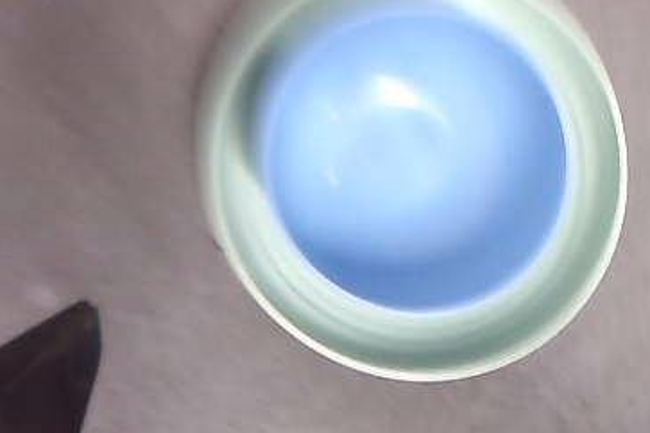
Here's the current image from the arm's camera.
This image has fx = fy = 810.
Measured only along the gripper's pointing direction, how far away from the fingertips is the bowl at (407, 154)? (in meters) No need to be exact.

Approximately 0.26 m

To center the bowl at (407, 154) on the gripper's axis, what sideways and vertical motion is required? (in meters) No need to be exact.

Right 0.01 m; down 0.08 m

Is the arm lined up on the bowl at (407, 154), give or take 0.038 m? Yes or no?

No

